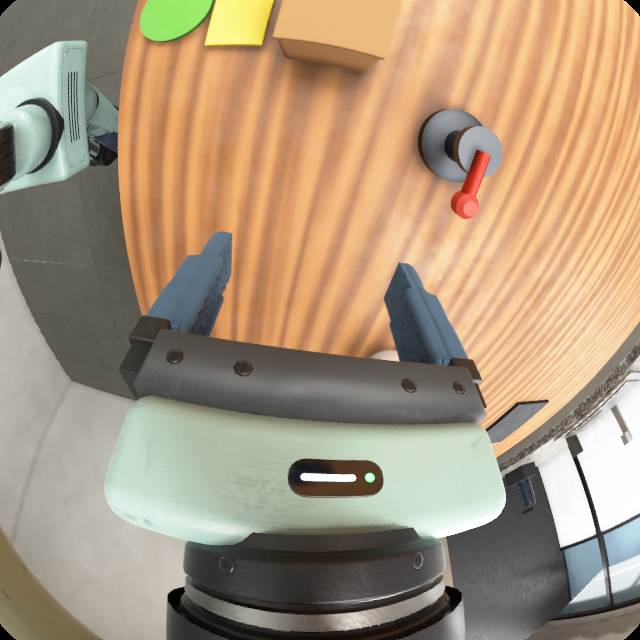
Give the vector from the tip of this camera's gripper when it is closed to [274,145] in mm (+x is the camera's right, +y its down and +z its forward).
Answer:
(-51, -180, 120)

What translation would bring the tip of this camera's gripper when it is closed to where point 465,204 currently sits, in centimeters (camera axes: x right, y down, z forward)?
(15.7, -9.1, 8.3)

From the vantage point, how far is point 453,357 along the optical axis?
0.094 meters

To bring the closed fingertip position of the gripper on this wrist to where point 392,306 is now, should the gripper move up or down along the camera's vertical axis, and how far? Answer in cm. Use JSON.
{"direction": "down", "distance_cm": 2.3}

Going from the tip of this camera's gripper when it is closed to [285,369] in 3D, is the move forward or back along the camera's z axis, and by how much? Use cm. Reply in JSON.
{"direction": "back", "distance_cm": 8.7}

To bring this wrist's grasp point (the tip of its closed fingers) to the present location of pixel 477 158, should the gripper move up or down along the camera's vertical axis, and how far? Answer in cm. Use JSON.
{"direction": "up", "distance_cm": 13.8}

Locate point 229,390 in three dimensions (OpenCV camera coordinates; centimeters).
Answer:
(-2.0, 1.6, 5.6)

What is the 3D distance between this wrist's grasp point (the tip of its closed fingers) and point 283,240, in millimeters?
226

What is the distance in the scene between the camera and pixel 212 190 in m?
0.302

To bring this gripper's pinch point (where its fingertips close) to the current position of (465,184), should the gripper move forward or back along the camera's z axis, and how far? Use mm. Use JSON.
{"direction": "forward", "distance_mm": 81}

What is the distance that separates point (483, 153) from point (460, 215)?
2.99 inches

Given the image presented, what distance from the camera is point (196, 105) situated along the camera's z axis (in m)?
0.224

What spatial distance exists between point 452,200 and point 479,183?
0.038 m

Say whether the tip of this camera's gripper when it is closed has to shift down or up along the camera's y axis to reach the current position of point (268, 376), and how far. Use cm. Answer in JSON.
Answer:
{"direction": "down", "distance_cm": 4.4}

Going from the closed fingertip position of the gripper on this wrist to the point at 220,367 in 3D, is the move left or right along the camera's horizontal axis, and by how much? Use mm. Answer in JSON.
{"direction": "left", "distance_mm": 20}

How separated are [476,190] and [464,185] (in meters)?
0.014

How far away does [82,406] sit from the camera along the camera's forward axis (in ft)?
6.859

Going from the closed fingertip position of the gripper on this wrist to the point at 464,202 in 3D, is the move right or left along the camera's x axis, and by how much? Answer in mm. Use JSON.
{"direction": "right", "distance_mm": 156}

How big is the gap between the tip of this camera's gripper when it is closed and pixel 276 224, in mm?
221

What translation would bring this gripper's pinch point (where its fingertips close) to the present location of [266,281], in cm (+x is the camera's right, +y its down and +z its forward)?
(-7.9, -2.8, 25.0)
